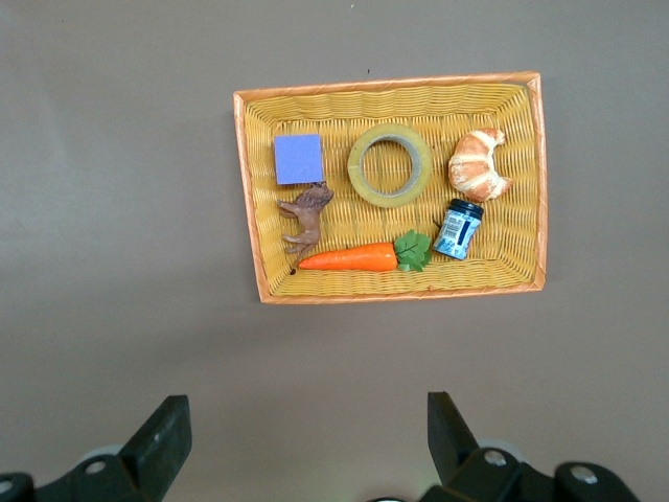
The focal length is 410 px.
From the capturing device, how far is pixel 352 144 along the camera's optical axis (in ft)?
1.895

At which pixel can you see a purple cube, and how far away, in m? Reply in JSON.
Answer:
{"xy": [297, 159], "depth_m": 0.515}

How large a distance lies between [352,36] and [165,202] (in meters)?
0.359

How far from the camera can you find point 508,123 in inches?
21.47

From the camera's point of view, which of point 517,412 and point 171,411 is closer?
point 171,411

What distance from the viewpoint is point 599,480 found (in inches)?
3.64

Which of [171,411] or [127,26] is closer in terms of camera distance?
[171,411]

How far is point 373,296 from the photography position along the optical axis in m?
0.551

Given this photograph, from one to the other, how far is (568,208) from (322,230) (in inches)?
14.26

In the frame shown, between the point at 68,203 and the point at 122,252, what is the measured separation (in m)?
0.107

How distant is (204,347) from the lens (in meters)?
0.637

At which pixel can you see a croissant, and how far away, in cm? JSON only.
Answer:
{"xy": [478, 165], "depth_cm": 53.5}

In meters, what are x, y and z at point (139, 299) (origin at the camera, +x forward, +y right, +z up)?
(0.626, -0.307, -0.073)

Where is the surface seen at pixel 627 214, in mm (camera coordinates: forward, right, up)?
(590, 428, 56)

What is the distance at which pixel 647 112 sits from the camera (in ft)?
1.851

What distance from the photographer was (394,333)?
62.8 cm

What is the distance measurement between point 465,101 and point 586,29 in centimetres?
19.8

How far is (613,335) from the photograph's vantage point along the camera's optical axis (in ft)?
2.040

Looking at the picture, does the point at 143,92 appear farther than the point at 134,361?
No

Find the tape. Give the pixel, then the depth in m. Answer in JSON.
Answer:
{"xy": [391, 165], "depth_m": 0.582}
